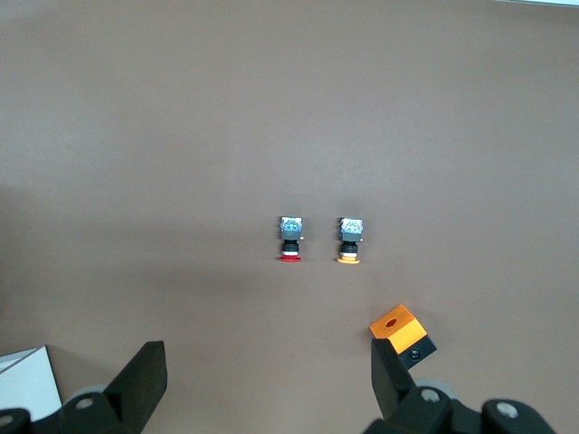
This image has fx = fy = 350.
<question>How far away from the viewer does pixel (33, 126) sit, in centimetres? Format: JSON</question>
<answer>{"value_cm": 59.7}</answer>
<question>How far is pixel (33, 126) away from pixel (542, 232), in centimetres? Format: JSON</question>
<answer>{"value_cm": 91.3}</answer>
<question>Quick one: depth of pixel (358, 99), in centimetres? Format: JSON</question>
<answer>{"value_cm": 59.8}</answer>
